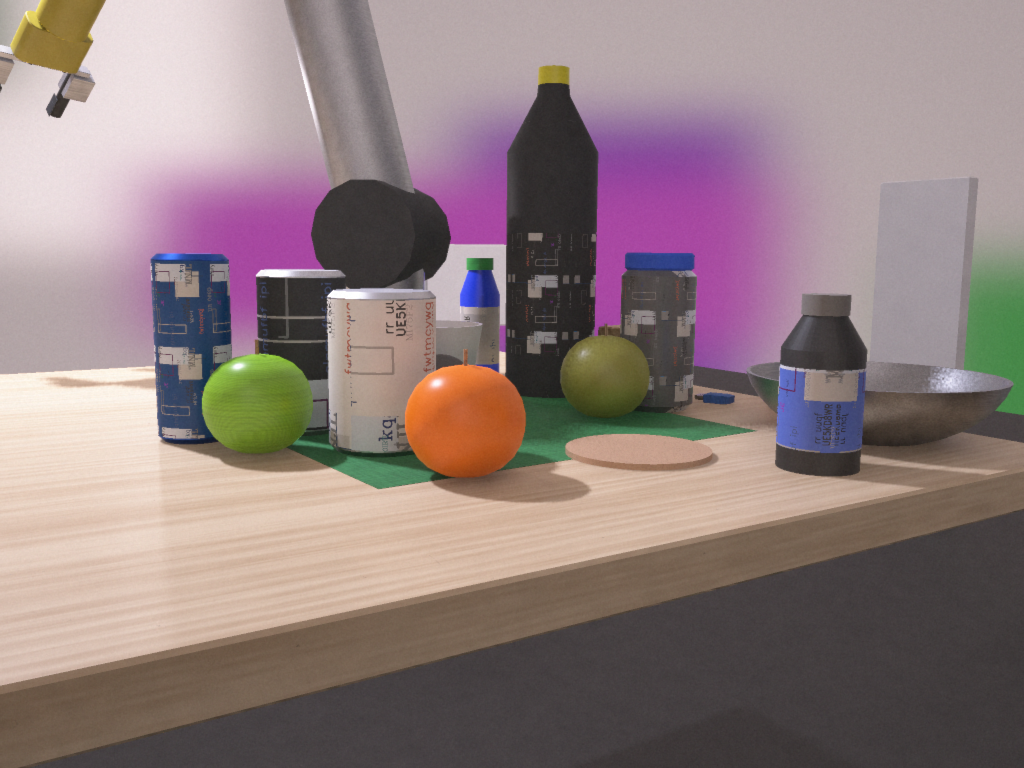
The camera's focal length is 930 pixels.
<question>how far between the can located at (x=188, y=338) and the surface at (x=911, y=418)
Round it.</question>
<answer>20 in</answer>
<question>Kindly provide the distance between the surface at (x=851, y=363) and the surface at (x=494, y=359). Round it.</question>
<answer>20 in</answer>
<question>is the surface at (x=847, y=402) nearer to camera compared to the plug located at (x=716, y=398)
Write 1 for yes and 0 for no.</question>
<answer>1</answer>
<question>Please report the distance between the lens and the surface at (x=670, y=454). Round it.</question>
<answer>25 in</answer>
